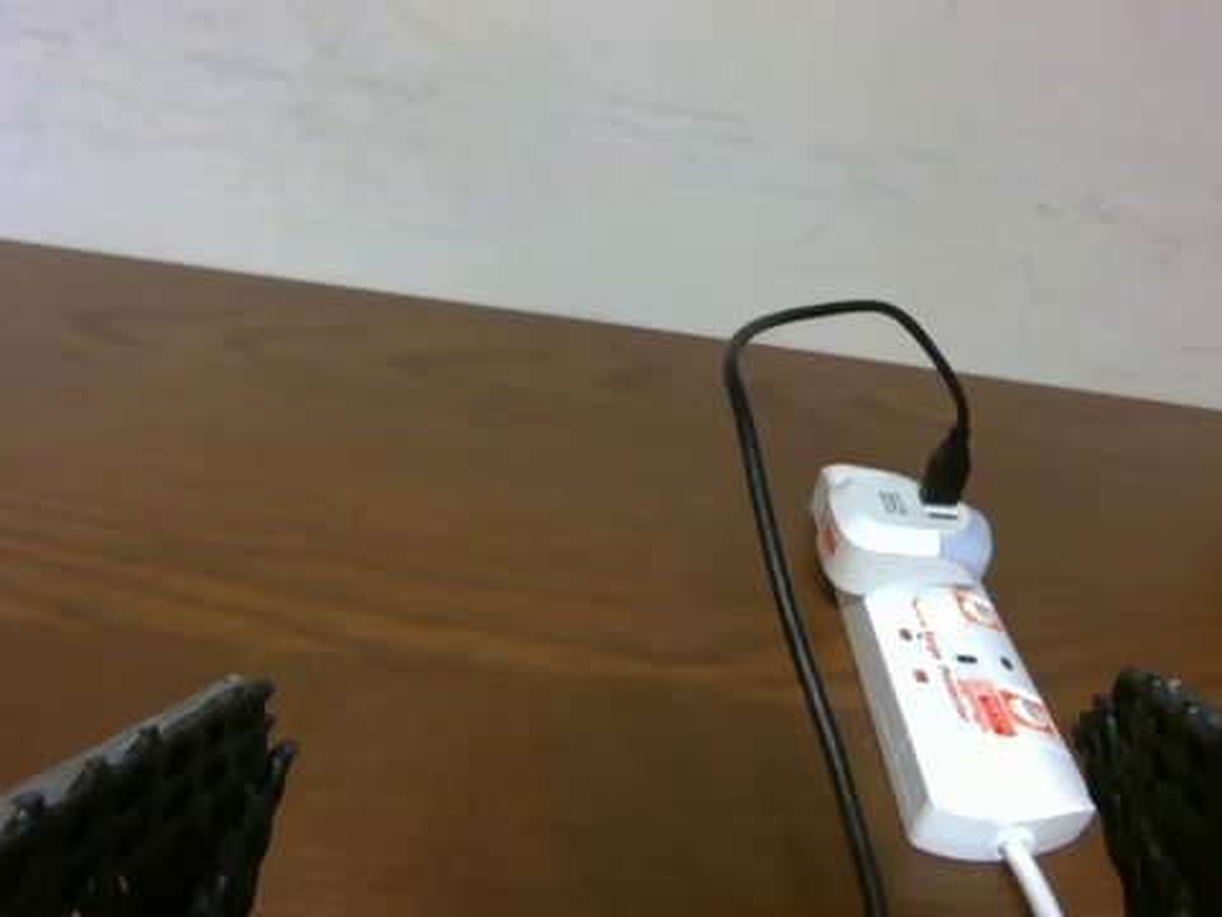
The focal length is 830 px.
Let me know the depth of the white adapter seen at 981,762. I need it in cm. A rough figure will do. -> 28cm
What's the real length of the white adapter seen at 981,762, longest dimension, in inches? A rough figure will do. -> 6in
